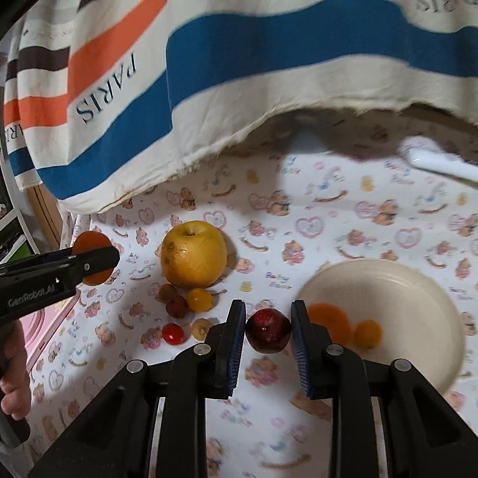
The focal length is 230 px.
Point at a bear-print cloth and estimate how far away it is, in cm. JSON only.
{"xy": [378, 228], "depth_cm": 25.7}
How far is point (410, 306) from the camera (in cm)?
22.0
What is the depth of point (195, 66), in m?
0.115
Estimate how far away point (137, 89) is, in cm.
17.2
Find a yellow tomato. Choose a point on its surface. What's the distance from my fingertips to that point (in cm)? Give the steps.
Where the fingertips would meet: at (269, 310), depth ≈ 12.9 cm
Yellow tomato: at (199, 300), depth ≈ 24.3 cm
Ahead = object depth - fingertip depth = 24.3 - 12.9 = 11.4 cm
Right of the fingertips ≈ -7.9 cm
Down from the fingertips ≈ 2.3 cm
Straight-line distance = sqrt(ahead^2 + right^2 + down^2) = sqrt(11.4^2 + (-7.9)^2 + 2.3^2) = 14.1 cm
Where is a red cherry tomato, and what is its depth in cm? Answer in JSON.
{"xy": [172, 334], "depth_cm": 21.0}
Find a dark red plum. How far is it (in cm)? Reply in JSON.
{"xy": [268, 330], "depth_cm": 11.5}
